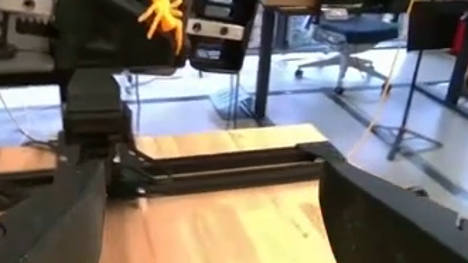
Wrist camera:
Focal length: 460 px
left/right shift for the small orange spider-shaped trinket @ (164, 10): 1.6 cm to the left
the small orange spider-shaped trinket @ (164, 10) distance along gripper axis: 11.6 cm
